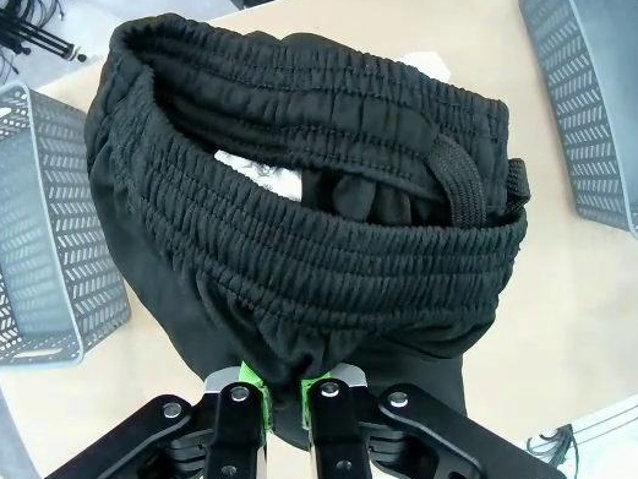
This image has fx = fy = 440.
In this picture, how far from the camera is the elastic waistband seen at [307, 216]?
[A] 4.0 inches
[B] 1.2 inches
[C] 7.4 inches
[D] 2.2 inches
A

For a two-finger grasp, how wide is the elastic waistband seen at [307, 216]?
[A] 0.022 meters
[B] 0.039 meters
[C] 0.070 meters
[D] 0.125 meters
C

